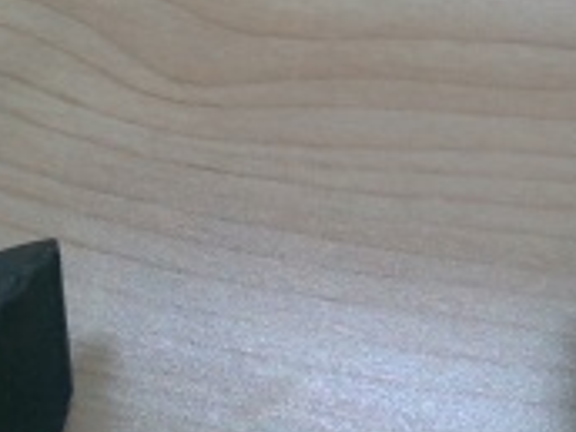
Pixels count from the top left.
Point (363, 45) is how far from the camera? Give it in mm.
135
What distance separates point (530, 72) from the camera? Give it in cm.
13.2
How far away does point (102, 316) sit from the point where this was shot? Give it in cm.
10.8
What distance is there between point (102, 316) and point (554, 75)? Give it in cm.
8.9
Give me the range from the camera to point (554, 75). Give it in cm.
13.2
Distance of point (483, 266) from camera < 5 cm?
no
